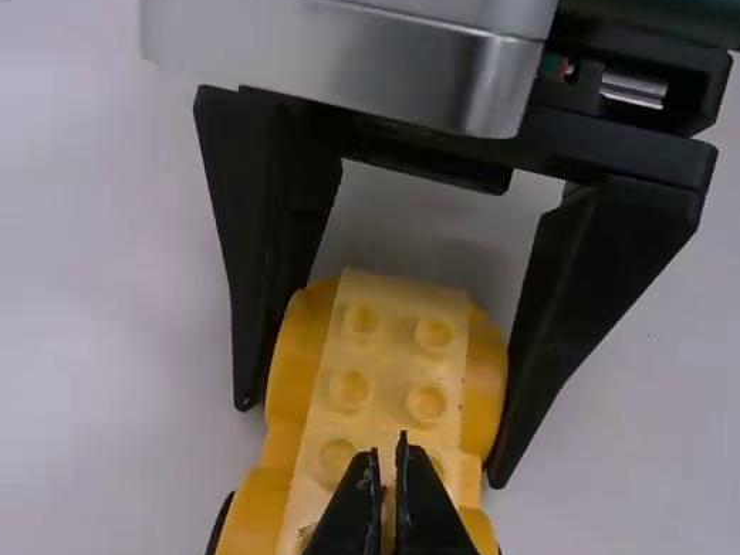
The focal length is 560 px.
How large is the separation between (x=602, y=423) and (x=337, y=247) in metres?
0.10

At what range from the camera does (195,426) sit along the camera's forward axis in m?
0.15

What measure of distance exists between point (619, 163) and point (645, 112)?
14mm

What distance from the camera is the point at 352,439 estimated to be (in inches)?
4.55

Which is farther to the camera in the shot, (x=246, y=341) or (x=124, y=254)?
(x=124, y=254)

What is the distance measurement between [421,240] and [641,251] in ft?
0.30

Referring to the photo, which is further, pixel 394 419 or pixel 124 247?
pixel 124 247

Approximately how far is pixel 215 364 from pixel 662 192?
0.12 metres

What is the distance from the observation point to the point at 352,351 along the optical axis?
0.13m

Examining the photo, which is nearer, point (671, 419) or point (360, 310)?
point (360, 310)

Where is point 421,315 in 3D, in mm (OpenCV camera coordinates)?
(12, 9, 133)

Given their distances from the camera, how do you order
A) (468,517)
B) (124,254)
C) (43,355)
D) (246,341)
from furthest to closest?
(124,254) > (43,355) > (246,341) > (468,517)

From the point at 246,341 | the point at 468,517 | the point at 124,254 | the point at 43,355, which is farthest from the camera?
the point at 124,254

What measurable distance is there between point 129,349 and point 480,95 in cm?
12.9

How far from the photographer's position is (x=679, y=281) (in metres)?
0.19

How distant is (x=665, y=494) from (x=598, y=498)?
0.02 meters

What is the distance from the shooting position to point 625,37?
10.5 cm

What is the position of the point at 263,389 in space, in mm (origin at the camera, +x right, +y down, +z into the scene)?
(-28, 30, 147)

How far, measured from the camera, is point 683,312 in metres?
0.18

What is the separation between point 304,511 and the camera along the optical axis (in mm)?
108

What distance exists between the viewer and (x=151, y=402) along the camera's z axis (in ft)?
0.50

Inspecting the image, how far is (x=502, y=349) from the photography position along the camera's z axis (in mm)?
132

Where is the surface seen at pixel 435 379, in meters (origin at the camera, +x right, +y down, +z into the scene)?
(0.015, 0.023, 0.125)
